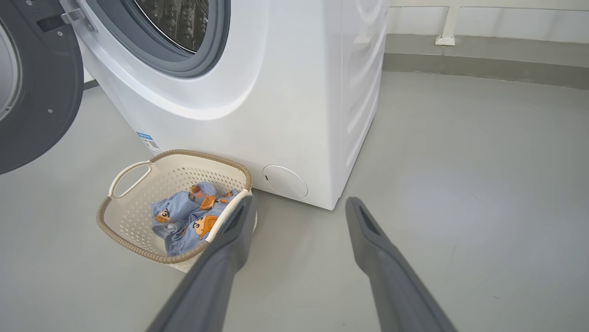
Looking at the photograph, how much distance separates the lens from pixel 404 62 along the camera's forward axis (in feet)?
3.015

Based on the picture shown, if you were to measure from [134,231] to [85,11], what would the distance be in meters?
0.451

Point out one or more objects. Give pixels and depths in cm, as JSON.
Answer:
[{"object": "basket", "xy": [133, 208], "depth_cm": 51.8}]

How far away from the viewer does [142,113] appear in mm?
554

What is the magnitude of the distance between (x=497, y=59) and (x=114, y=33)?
1.149m

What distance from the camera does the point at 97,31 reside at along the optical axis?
0.435 m

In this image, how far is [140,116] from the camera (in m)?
0.572

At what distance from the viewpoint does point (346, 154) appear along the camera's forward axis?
19.04 inches

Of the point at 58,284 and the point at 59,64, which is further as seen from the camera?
the point at 58,284

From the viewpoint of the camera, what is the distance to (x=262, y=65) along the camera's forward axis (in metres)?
0.314

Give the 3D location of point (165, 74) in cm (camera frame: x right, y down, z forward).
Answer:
(-25.7, -22.0, 44.6)

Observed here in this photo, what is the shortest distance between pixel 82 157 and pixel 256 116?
913 mm

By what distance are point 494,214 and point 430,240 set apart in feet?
0.520

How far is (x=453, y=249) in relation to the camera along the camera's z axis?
43.4 cm

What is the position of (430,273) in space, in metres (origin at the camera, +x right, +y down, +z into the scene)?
(0.251, 0.164, 0.413)

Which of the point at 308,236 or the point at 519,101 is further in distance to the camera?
the point at 519,101

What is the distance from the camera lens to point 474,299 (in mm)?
373

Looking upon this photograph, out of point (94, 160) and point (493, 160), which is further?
point (94, 160)
